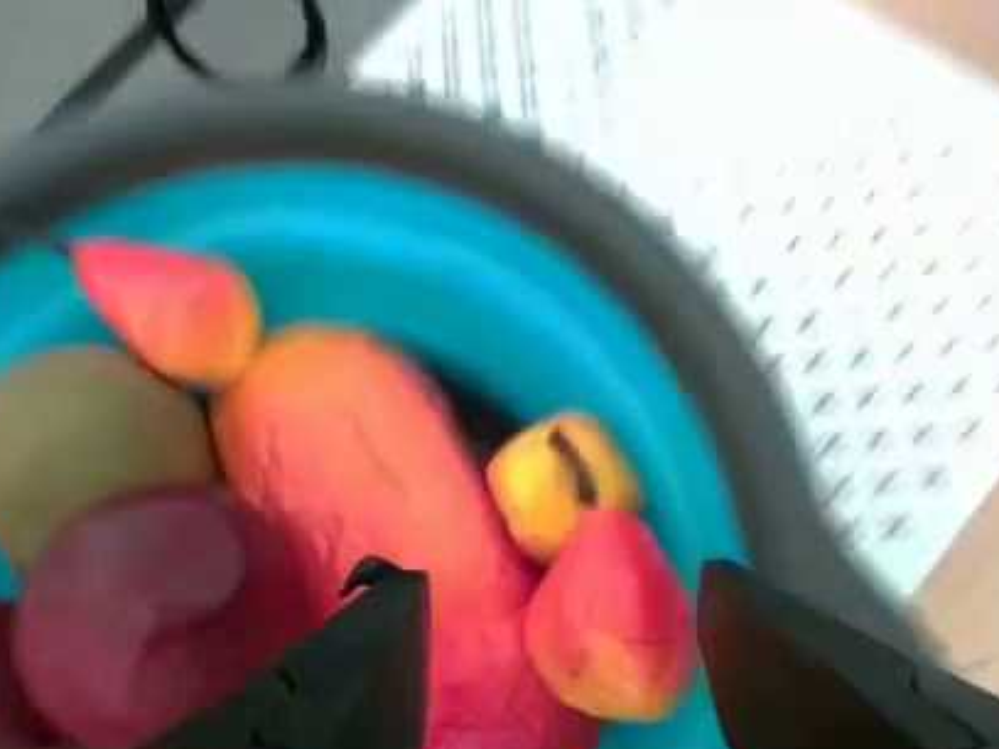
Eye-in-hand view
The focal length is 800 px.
How far should I advance the hand so its fingertips are level with the fruit seen at <84, 433>?
0.048m.
What left/right and up/down correction puts the fruit seen at <84, 433> dead ahead of the jaws?
Left 0.088m, up 0.006m.
